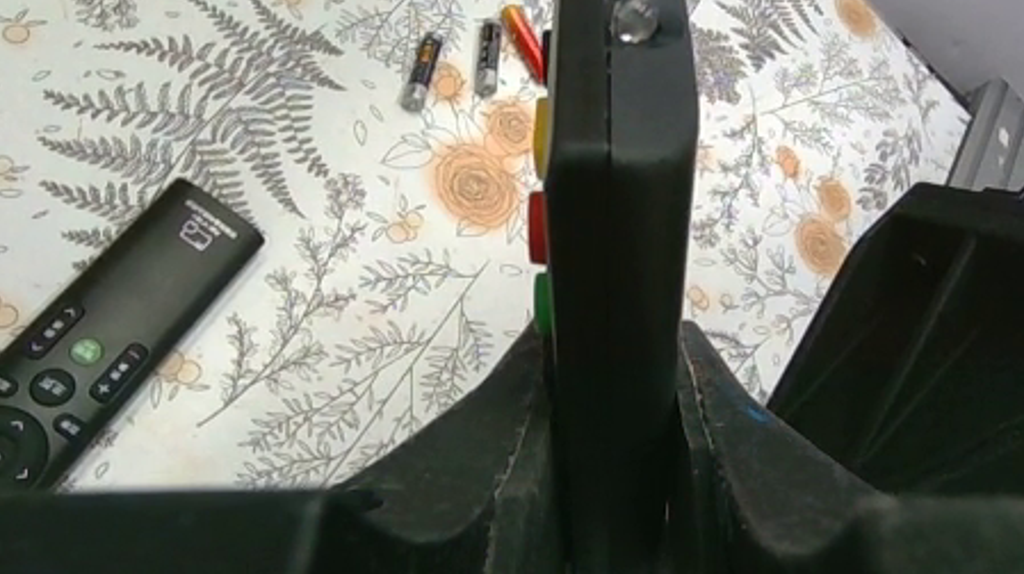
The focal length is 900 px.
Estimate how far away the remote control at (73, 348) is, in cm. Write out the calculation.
Physical size ≈ 3.8 cm
Edge pixels: (39, 315), (125, 400)
Size in pixels = √((125 - 39)² + (400 - 315)²) = 121 px
Distance from the camera = focal length · physical size / size in pixels = 900 · 3.8 / 121 = 28.3 cm
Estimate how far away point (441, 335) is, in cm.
37.7
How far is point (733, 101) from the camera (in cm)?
54.2
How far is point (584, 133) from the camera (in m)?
0.07
